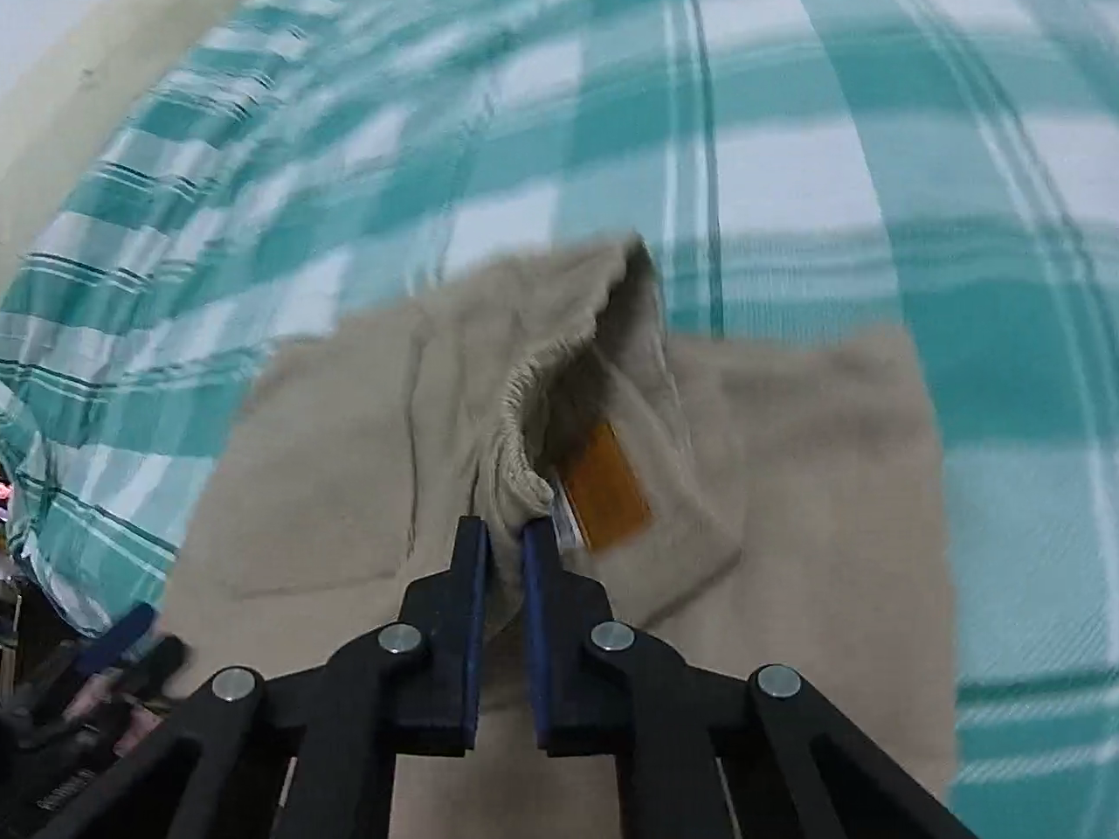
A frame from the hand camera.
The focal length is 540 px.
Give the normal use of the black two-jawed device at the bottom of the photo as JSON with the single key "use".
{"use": "grasping and holding objects"}

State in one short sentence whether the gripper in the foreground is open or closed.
The gripper is closed on a fold of beige fabric.

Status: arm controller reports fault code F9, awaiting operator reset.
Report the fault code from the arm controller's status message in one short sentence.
The arm controller's fault code is F9.

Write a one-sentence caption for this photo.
A black robotic gripper pinches a beige garment lying on a teal and white checked cloth.

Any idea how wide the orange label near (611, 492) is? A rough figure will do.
2 cm

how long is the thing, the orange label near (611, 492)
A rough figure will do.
3 cm

